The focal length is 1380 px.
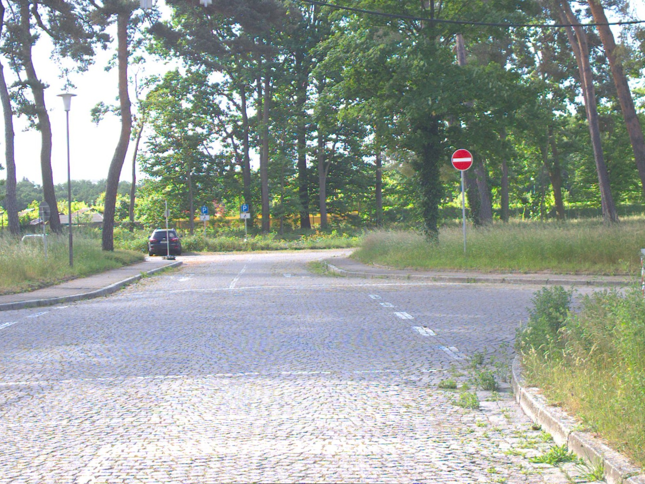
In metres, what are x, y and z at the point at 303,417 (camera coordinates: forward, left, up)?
(10.70, 0.15, -1.35)

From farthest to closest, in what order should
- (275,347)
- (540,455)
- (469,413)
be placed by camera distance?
1. (275,347)
2. (469,413)
3. (540,455)

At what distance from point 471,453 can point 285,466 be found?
1.38m

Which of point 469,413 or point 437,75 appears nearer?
point 469,413

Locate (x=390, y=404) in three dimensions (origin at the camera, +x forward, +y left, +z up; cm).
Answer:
(1155, -57, -134)

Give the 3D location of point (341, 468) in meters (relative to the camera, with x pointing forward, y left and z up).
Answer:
(8.52, -0.12, -1.38)

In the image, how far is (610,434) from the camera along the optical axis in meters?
8.85

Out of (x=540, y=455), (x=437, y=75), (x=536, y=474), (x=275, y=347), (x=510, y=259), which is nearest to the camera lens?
(x=536, y=474)

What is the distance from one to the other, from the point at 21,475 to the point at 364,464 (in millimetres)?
2126

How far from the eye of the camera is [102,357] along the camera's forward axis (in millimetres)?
15892

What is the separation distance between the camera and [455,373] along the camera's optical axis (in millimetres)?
13621

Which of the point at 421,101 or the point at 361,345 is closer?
the point at 361,345

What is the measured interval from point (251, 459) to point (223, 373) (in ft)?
16.4

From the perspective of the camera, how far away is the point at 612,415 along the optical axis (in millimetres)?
9167

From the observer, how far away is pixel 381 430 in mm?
10006

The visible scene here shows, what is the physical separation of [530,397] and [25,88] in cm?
4084

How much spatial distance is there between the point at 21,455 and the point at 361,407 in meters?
3.06

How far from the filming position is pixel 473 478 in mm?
8255

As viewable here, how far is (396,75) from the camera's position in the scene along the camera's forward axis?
139ft

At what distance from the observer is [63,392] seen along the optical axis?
1280cm

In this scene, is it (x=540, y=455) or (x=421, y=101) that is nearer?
(x=540, y=455)

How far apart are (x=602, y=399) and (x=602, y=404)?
2.1 inches

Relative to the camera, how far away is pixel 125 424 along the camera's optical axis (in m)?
10.6
